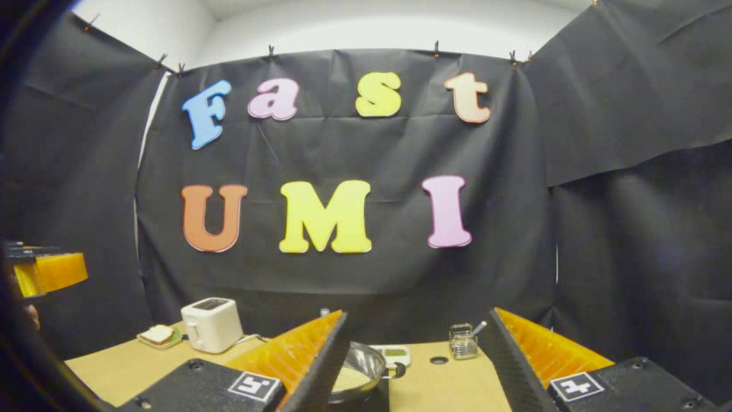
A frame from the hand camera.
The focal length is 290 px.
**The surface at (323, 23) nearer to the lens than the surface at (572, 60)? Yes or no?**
No

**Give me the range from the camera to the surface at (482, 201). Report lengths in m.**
1.063 metres

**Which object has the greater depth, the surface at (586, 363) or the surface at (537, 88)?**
The surface at (537, 88)

